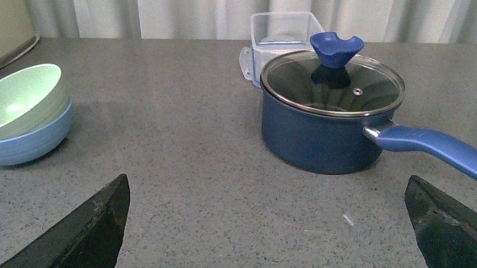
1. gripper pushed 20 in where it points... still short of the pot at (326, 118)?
No.
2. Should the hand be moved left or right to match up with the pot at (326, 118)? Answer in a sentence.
To reach the pot at (326, 118), the hand has to go right.
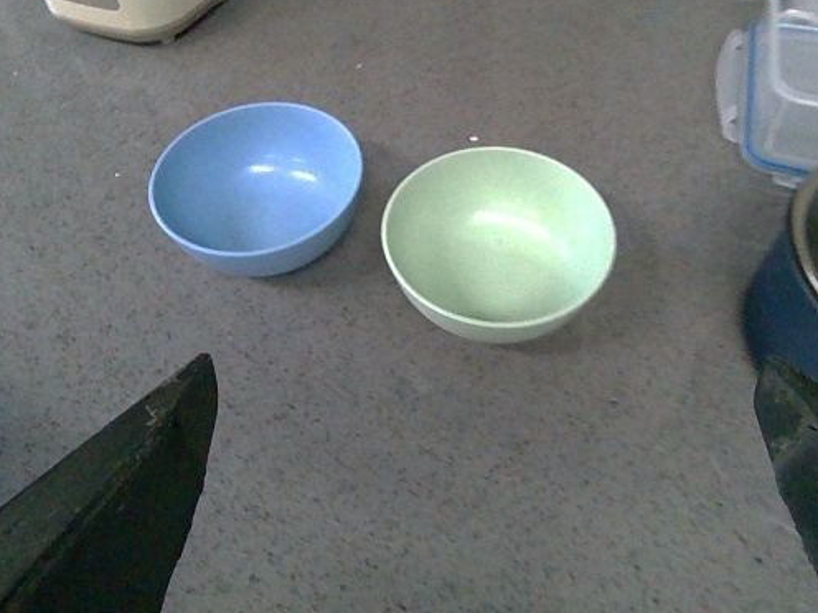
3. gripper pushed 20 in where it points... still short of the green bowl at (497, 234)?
No.
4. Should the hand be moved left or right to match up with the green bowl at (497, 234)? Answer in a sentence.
To reach the green bowl at (497, 234), the hand has to go right.
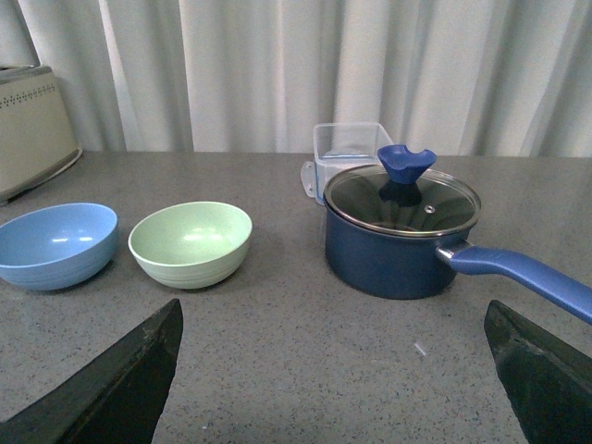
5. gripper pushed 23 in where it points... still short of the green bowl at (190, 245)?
No.
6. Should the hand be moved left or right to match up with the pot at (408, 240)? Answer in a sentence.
To reach the pot at (408, 240), the hand has to go right.
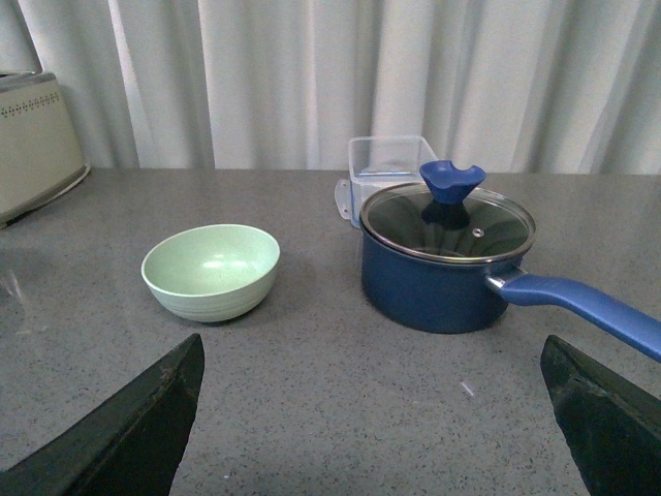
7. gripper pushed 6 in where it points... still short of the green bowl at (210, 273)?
Yes.
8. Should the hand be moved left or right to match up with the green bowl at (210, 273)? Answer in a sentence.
To reach the green bowl at (210, 273), the hand has to go left.
